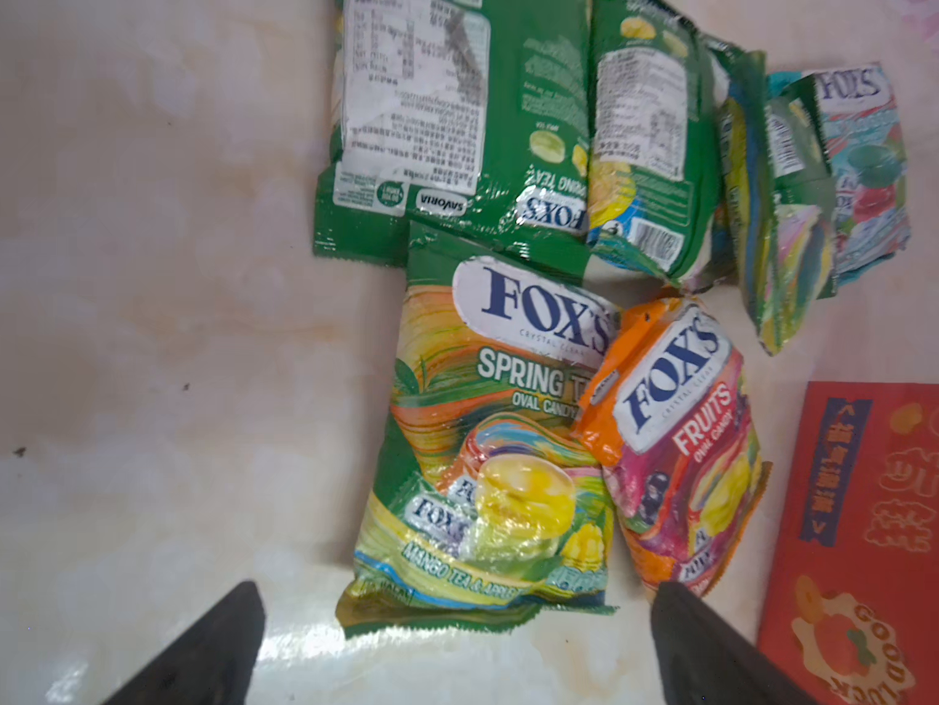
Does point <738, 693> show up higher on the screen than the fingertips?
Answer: No.
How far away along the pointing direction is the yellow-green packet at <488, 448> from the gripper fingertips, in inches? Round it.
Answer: That'd be 3 inches.
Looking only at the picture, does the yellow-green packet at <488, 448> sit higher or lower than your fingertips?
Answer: In the picture, the yellow-green packet at <488, 448> appears higher than the fingertips.
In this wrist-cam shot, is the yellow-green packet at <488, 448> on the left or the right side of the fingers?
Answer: From what I can see, right.
